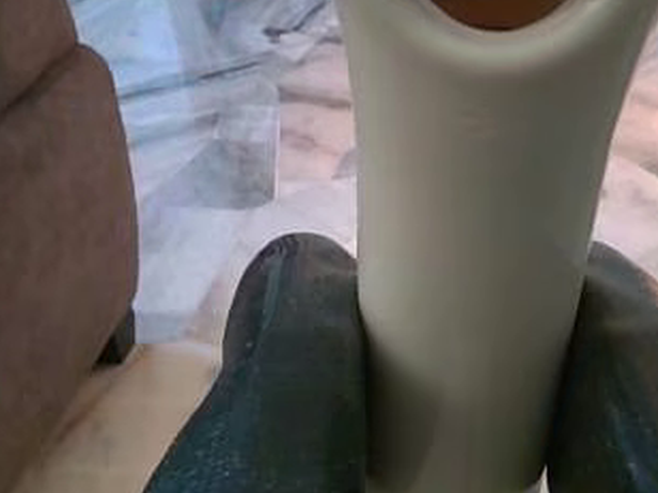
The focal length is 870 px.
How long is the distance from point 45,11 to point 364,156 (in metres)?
0.963

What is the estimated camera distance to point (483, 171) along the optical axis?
6.5 centimetres

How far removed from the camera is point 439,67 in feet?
0.202

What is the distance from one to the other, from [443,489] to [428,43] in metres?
0.046

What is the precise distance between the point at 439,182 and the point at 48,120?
938 millimetres

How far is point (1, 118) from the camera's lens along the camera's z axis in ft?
2.950

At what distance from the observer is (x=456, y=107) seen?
2.46 inches

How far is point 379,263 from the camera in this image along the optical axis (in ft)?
0.243

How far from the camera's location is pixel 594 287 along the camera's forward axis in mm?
85

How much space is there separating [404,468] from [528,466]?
0.042 ft

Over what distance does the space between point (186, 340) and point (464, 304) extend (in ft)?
4.051

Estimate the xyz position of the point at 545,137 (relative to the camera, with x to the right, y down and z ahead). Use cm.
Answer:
(1.6, -0.8, 6.4)

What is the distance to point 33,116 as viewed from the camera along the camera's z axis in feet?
3.044

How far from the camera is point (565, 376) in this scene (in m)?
0.082

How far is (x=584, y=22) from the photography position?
0.059 m

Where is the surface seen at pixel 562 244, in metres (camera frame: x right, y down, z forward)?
(0.019, 0.000, 0.071)

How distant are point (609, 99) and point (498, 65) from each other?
1.1 cm

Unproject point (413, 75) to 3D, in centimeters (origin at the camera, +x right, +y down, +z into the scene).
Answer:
(0.6, -1.2, 6.3)
